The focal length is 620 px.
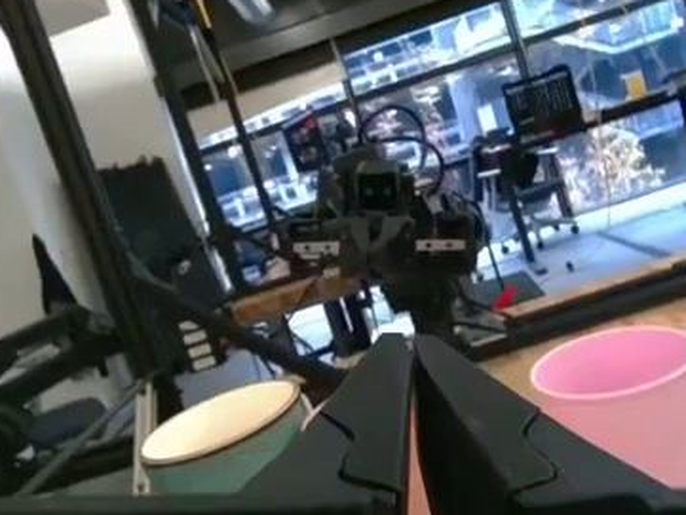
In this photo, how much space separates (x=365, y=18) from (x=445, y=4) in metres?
0.573

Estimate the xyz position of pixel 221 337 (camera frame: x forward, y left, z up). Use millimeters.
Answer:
(787, 153, -101)

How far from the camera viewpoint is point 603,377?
0.354m

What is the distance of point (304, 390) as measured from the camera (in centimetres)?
80.6

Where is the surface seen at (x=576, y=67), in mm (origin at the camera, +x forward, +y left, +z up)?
(4231, -1628, 1323)

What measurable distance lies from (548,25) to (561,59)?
0.254 metres

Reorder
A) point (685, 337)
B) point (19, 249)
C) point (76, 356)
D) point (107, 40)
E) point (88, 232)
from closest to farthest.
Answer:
point (685, 337)
point (88, 232)
point (76, 356)
point (19, 249)
point (107, 40)

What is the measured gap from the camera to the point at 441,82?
14.505 ft

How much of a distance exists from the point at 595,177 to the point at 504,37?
1175mm

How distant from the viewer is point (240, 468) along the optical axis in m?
0.313

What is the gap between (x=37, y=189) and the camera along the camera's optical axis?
13.018ft

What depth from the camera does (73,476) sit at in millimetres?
839

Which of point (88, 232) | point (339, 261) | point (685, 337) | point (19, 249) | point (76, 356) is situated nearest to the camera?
point (685, 337)

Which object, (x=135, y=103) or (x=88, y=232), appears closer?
(x=88, y=232)

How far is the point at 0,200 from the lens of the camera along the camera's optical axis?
12.815 ft

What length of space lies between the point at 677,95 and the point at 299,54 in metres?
2.646

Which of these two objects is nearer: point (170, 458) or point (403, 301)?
point (170, 458)

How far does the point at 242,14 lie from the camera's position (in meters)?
4.221

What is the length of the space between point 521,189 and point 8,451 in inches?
150.73

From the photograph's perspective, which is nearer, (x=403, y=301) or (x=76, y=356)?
(x=403, y=301)

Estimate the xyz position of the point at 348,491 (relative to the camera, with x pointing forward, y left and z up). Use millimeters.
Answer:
(57, -1, -22)

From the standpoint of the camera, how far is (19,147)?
3.944 metres

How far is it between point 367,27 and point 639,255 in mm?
2459
